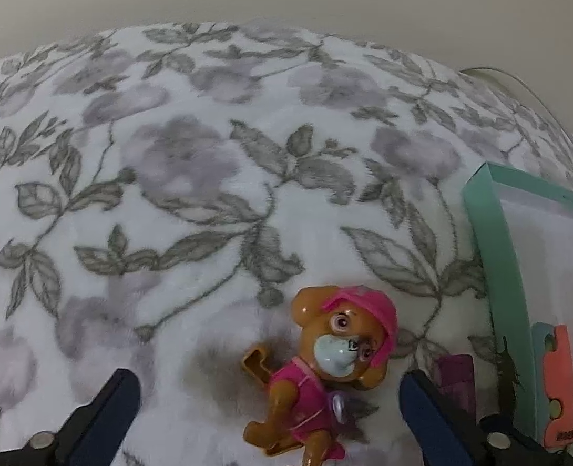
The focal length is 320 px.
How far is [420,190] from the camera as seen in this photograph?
0.189m

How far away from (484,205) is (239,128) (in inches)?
6.14

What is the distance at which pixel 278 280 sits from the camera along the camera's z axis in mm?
150

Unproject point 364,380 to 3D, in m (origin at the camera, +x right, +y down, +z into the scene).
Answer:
(0.032, 0.057, 0.116)

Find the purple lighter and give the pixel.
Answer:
(458, 378)

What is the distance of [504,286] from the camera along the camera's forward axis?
0.473 ft

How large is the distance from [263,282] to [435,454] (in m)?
0.104

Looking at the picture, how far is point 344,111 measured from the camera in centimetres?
21.5

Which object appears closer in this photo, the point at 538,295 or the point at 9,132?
the point at 538,295

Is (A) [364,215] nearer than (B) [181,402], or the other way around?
(B) [181,402]

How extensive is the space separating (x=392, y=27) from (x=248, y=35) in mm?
158

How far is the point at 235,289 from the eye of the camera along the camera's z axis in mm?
146

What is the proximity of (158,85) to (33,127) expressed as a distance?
10.8 cm

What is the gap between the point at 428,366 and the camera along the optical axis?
0.452 ft

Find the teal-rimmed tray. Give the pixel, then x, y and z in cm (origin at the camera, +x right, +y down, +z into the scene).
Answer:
(487, 247), at (11.8, 0.4, 16.4)

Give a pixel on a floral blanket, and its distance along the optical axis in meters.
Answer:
(164, 215), 0.160 meters

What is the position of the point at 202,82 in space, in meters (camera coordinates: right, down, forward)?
(-0.060, -0.115, 0.218)

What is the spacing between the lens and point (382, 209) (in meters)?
0.178

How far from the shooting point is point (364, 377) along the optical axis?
115mm

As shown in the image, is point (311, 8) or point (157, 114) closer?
point (157, 114)
